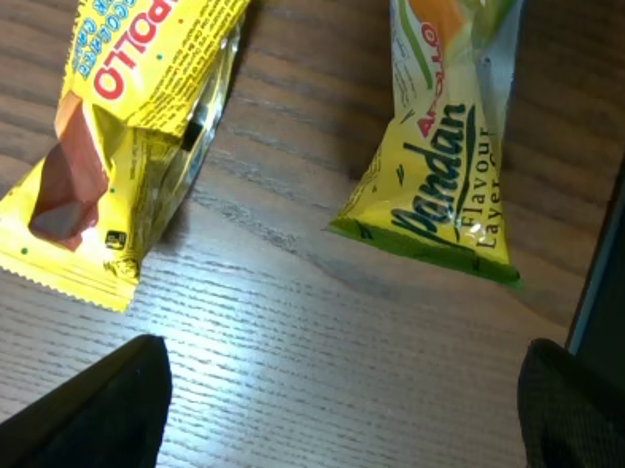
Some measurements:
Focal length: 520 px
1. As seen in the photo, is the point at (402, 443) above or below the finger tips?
below
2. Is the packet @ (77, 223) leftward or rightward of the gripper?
left
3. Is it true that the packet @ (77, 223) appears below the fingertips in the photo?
no
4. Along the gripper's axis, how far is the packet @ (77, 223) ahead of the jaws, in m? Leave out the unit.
0.059
